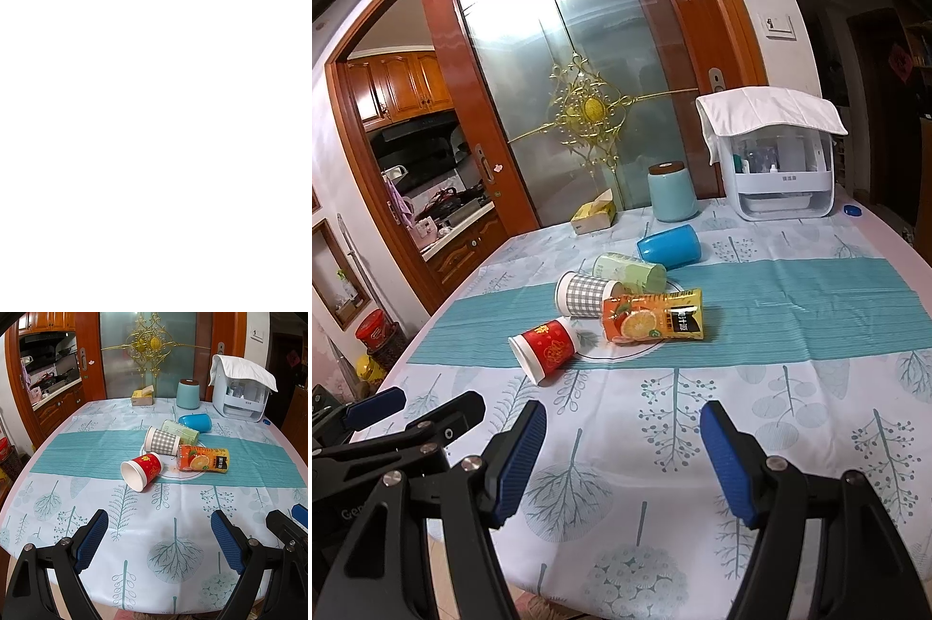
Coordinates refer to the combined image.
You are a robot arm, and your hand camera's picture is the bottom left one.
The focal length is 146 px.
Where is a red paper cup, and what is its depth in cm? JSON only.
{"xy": [142, 470], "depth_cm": 28.9}
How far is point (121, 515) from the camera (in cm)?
28.4
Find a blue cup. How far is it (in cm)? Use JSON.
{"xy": [195, 422], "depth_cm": 45.4}
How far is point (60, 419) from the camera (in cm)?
133.8
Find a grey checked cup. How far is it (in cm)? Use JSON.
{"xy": [162, 440], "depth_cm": 36.5}
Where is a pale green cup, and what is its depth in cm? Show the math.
Location: (180, 432)
Edges: (161, 425), (197, 440)
Apparent size = √((197 - 161)² + (440 - 425)²) = 39 px
True size ≈ 11.2 cm
Depth = focal length × true size / apparent size = 146 × 11.2 / 39 = 41.9 cm
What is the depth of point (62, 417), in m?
1.38
